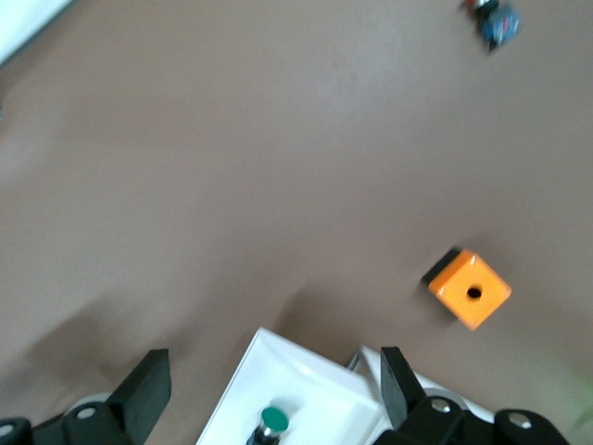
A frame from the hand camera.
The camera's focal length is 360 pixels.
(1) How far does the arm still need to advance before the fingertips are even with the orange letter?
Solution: This photo doesn't show any orange letter.
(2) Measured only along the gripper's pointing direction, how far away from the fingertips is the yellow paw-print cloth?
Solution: I can't tell, because I don't see any yellow paw-print cloth.
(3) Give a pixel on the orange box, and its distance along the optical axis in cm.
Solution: [470, 290], 49.4 cm
